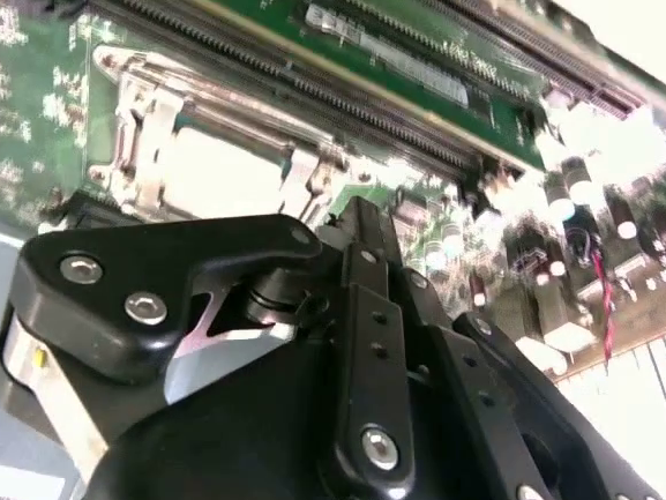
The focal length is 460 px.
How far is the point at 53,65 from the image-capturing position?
5.98 inches

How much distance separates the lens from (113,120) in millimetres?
166

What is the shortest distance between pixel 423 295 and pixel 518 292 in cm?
11.1

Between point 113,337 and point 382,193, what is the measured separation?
0.126 metres

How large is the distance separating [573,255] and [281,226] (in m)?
0.131

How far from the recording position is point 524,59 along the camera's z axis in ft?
0.410

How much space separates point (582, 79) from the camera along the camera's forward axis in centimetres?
12.5

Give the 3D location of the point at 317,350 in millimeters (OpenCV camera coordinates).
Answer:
(-3, 19, 85)

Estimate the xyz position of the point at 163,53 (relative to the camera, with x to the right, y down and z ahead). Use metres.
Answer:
(-0.053, -0.061, 0.142)

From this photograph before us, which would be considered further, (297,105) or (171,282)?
(297,105)

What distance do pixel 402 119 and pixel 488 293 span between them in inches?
4.12

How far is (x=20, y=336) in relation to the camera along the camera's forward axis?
0.073m

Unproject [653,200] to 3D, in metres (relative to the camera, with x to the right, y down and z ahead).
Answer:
(0.115, -0.018, 0.163)

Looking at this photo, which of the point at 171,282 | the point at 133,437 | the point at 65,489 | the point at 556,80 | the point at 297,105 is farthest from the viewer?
the point at 65,489

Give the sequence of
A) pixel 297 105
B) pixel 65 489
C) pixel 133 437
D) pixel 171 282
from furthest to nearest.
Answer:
pixel 65 489, pixel 297 105, pixel 171 282, pixel 133 437

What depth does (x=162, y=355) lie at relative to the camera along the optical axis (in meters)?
0.070

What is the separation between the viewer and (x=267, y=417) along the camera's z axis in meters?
0.067

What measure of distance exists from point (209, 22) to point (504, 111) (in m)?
0.088

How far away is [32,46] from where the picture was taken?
5.82 inches

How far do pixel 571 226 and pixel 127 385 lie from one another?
16.2cm

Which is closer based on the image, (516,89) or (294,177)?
(516,89)

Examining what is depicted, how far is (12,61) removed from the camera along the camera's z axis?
153 millimetres
